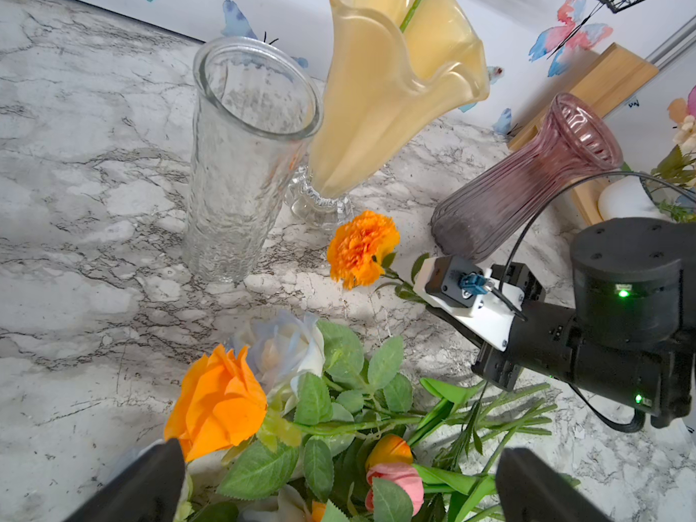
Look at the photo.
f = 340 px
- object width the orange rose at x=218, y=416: 6 cm
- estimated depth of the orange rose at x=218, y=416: 20 cm
